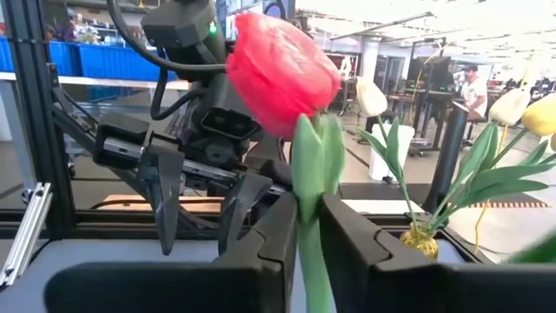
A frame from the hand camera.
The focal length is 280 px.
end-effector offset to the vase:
right by 0.18 meters, down by 0.19 meters and forward by 0.24 meters
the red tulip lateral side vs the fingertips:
left
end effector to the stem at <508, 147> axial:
0.19 meters
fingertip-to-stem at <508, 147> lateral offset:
right by 0.23 meters
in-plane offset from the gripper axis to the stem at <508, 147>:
right by 0.23 meters and down by 0.04 meters
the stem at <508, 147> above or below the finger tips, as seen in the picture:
above
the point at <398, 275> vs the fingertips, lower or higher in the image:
lower
